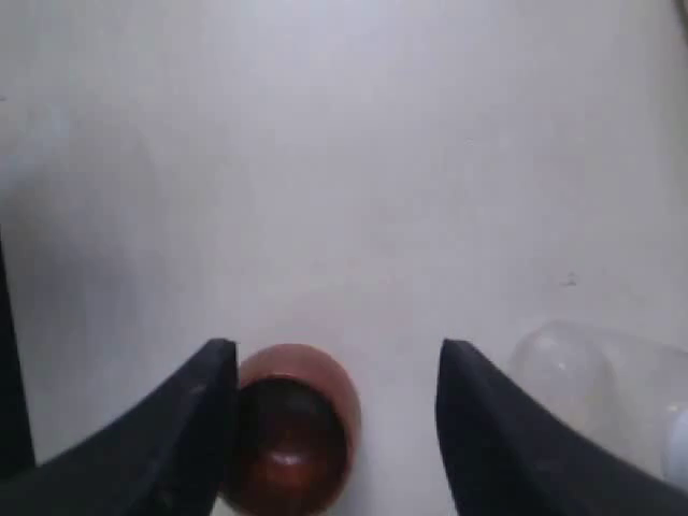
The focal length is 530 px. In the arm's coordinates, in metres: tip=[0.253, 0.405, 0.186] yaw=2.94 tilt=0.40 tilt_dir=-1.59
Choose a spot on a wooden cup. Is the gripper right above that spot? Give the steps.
Wooden cup: at (296, 431)
Where the gripper would land: (360, 301)
Gap right in the picture ≈ -0.034 m
Gap up in the picture ≈ -0.072 m
Picture right, in the arm's axes = (cos(yaw), sin(yaw)) = (cos(2.94), sin(2.94)) = (-0.980, 0.200)
Picture up, in the arm's axes = (-sin(yaw), cos(yaw)) = (-0.200, -0.980)
Move = gap right × picture right + gap up × picture up = -0.034 × (-0.980, 0.200) + (-0.072) × (-0.200, -0.980) = (0.048, 0.064) m
Goal = tip + move = (0.253, 0.405) + (0.048, 0.064) = (0.301, 0.469) m
Length of the move = √(0.048² + 0.064²) = 0.080 m
Lined up (within 0.02 m)? 0.080 ≥ 0.02, so no
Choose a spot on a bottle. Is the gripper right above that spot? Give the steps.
Bottle: at (586, 376)
Where the gripper would land: (360, 301)
Gap right in the picture ≈ 0.130 m
Gap up in the picture ≈ -0.040 m
Picture right, in the arm's axes = (cos(yaw), sin(yaw)) = (cos(2.94), sin(2.94)) = (-0.980, 0.200)
Picture up, in the arm's axes = (-sin(yaw), cos(yaw)) = (-0.200, -0.980)
Move = gap right × picture right + gap up × picture up = 0.130 × (-0.980, 0.200) + (-0.040) × (-0.200, -0.980) = (-0.119, 0.065) m
Goal = tip + move = (0.253, 0.405) + (-0.119, 0.065) = (0.134, 0.470) m
Length of the move = √((-0.119)² + 0.065²) = 0.136 m
Lined up (within 0.02 m)? 0.136 ≥ 0.02, so no
